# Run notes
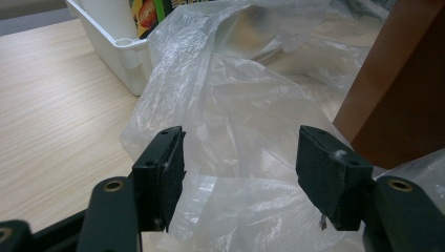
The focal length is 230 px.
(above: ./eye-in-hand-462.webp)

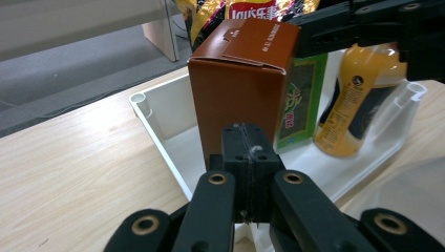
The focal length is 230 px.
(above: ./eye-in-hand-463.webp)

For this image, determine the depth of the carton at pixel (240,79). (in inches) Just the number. 4.5
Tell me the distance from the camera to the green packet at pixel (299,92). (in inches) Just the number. 10.0
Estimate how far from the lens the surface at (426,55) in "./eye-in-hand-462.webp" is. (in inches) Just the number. 4.0
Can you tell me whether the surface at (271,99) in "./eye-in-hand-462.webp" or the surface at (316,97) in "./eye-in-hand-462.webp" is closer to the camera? surface at (271,99) in "./eye-in-hand-462.webp"
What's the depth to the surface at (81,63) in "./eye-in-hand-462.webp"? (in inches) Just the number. 13.3
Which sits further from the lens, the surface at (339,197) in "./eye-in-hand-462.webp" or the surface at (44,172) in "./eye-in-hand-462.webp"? surface at (44,172) in "./eye-in-hand-462.webp"
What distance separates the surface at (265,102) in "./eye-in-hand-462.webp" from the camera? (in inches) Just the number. 6.3
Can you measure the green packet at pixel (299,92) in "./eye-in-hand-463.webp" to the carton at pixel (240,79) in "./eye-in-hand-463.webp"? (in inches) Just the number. 6.3
